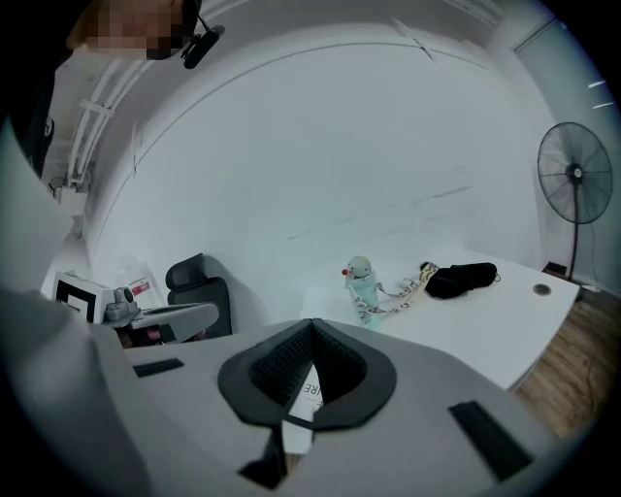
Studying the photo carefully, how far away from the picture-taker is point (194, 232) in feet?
2.32

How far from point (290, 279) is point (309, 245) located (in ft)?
0.63

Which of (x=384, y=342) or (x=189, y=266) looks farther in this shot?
(x=189, y=266)

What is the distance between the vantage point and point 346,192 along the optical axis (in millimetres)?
599

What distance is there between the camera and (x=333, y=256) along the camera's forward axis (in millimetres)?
653

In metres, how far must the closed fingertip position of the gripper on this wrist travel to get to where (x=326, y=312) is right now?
0.49

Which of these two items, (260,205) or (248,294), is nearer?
(260,205)

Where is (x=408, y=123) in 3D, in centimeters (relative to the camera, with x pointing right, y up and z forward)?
(46.3, 58.8, 49.9)

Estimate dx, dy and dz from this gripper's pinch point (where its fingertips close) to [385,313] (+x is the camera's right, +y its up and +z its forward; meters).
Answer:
(0.247, -0.162, 0.312)

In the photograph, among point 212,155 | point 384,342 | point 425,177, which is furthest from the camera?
point 212,155

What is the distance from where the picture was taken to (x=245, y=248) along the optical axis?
69.2 cm

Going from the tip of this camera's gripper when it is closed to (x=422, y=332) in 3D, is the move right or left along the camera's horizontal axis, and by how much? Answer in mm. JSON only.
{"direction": "right", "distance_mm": 293}

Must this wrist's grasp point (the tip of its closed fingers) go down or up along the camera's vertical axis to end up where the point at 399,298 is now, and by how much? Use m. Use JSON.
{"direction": "down", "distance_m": 0.129}

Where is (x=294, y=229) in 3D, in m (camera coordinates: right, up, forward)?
(-0.076, 0.076, 0.652)

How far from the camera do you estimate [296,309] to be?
2.369ft

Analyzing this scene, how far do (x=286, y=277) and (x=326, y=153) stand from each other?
0.60 metres

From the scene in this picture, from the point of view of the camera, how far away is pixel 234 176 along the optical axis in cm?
63.2

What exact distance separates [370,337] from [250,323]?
2.929 feet

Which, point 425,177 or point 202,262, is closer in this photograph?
point 425,177

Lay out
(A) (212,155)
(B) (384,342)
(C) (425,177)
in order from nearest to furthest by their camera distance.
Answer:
(B) (384,342)
(C) (425,177)
(A) (212,155)

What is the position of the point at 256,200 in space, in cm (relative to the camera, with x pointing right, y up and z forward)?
(-25.6, 21.5, 64.4)

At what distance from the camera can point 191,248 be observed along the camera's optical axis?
0.73 meters

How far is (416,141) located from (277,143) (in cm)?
66.2

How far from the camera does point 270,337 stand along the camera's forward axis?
0.08 meters

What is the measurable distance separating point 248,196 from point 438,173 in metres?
0.92

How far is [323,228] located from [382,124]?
1.869 feet

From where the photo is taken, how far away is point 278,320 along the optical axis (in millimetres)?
744
